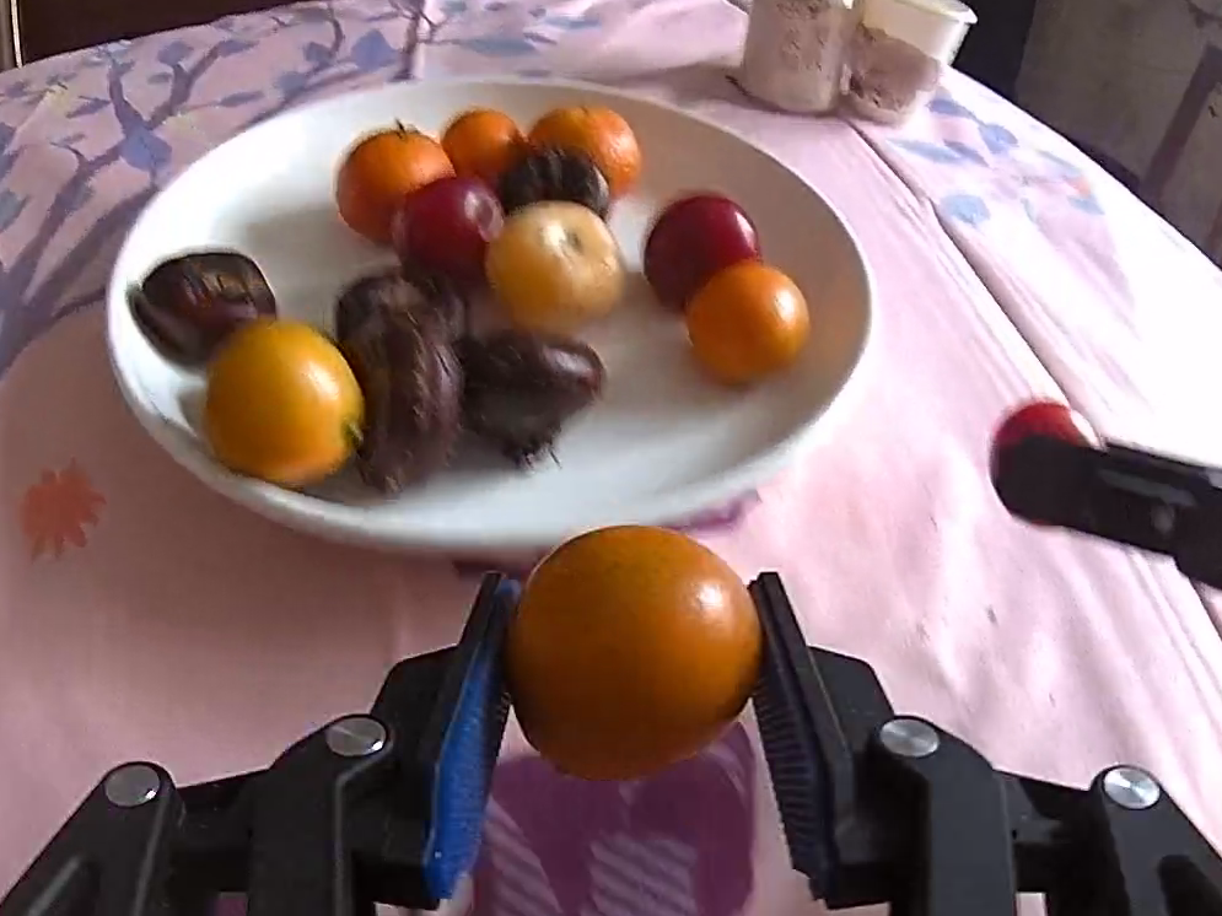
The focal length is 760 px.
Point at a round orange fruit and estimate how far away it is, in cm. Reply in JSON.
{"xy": [633, 651], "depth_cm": 9.4}
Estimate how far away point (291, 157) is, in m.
0.282
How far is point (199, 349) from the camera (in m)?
0.202
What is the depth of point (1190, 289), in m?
0.336
